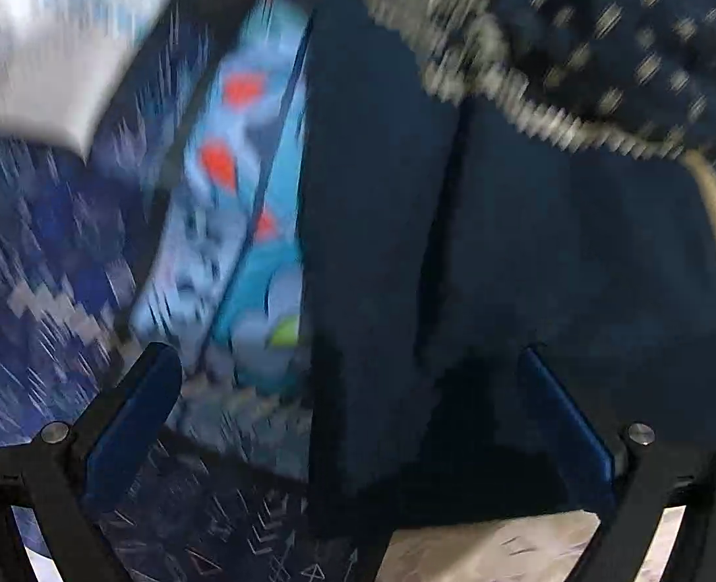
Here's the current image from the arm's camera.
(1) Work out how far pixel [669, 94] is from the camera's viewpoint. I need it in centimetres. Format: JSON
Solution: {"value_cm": 16.2}
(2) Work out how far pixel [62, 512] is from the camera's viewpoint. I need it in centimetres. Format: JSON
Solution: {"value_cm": 4.7}
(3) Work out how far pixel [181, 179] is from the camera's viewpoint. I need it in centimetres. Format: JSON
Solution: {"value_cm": 11.9}
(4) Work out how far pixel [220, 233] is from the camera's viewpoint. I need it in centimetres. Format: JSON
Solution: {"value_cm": 12.7}
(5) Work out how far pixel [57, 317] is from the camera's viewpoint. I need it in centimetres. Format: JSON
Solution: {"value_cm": 11.1}
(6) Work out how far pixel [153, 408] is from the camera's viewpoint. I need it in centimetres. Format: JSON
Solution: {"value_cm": 8.8}
